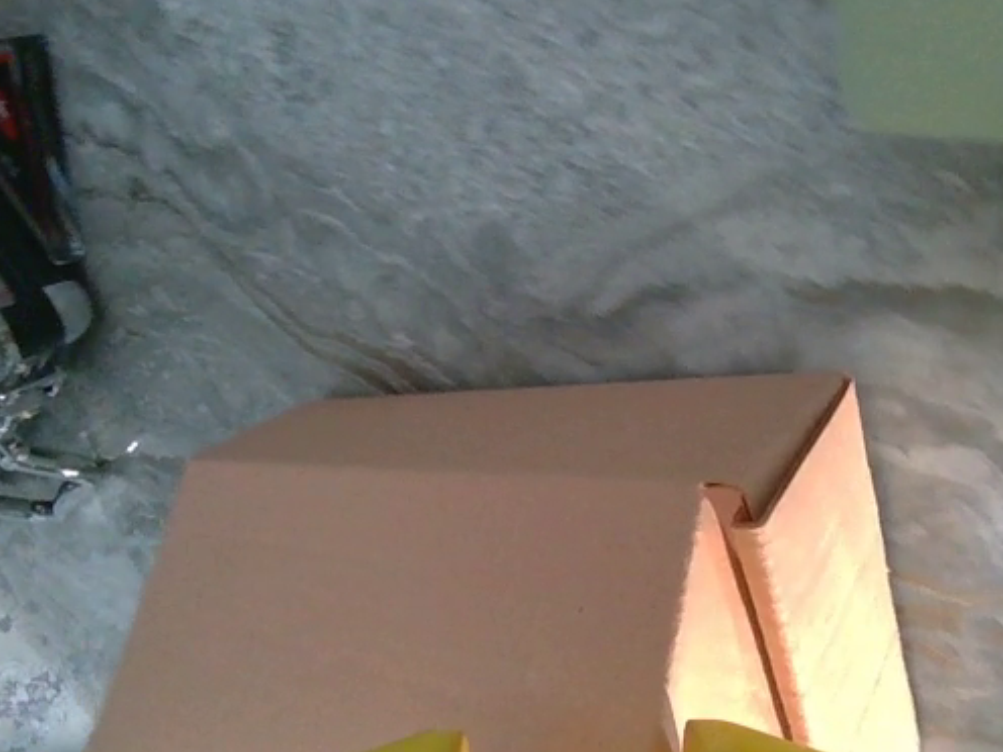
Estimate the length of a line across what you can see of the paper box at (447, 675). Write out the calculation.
True size ≈ 16.4 cm
Edges: (109, 695), (899, 649)
Apparent size = √((899 − 109)² + (695 − 649)²) = 791 px
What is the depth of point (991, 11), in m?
0.094
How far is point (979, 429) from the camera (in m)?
0.120
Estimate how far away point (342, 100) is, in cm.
15.9
